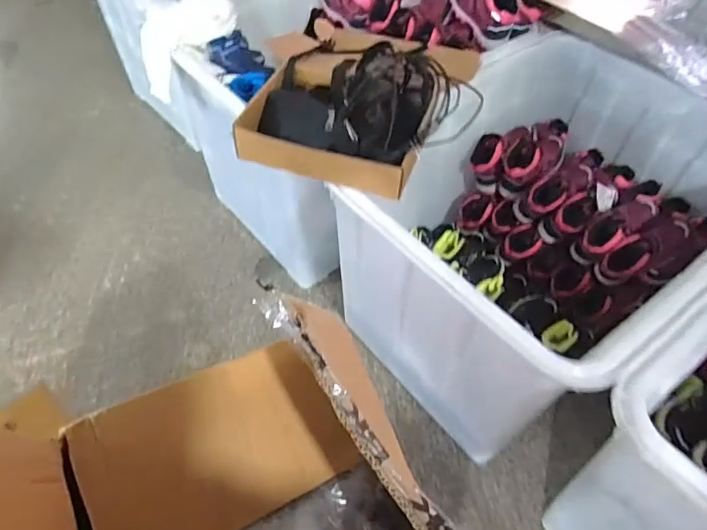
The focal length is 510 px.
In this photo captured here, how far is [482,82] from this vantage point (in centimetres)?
149.4

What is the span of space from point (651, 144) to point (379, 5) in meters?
0.877

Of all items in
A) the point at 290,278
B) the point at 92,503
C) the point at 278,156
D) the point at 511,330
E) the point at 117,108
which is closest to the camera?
the point at 92,503

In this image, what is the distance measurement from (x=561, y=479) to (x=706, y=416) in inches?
16.57

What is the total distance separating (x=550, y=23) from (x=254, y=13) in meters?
0.917

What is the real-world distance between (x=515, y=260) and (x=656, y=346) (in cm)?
64.4

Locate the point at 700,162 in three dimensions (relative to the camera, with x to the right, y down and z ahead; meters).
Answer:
(0.939, -0.276, 1.435)

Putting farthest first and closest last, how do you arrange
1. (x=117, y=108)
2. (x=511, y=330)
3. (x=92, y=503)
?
1. (x=117, y=108)
2. (x=511, y=330)
3. (x=92, y=503)

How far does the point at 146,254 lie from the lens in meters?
1.728

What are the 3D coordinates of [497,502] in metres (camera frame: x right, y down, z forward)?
(0.354, 0.590, 1.246)

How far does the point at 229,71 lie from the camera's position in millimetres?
1426

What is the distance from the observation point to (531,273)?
1.412m

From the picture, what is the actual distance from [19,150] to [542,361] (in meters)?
2.076

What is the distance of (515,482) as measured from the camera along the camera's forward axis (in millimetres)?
1285

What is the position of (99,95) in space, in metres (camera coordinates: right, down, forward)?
(-1.198, -0.797, 2.422)

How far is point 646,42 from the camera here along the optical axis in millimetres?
1383

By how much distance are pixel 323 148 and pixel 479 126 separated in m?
0.668

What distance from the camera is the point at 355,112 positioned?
42.84 inches

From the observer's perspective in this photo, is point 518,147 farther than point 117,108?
No

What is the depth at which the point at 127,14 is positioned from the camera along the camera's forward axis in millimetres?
1881

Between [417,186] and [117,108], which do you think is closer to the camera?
[417,186]

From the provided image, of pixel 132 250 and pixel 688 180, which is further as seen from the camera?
pixel 132 250

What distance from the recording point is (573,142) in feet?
5.367
